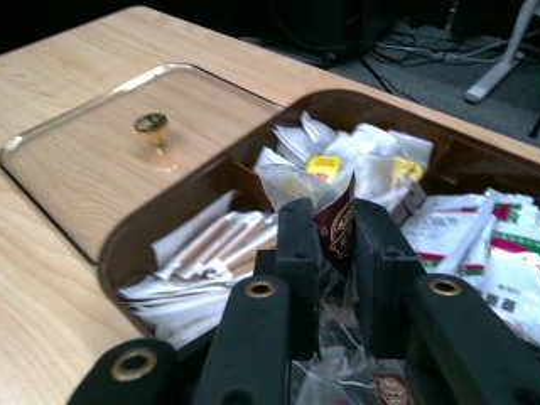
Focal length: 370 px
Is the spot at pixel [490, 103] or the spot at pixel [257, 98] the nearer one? The spot at pixel [257, 98].
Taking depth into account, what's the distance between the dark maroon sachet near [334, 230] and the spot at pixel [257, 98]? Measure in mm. 371 millimeters.
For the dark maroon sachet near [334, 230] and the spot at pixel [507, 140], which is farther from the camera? The spot at pixel [507, 140].
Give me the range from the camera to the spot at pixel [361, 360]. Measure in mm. 184 millimeters.
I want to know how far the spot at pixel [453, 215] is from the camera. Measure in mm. 250 millimeters.
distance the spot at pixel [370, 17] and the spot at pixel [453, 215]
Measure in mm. 1668 millimeters.
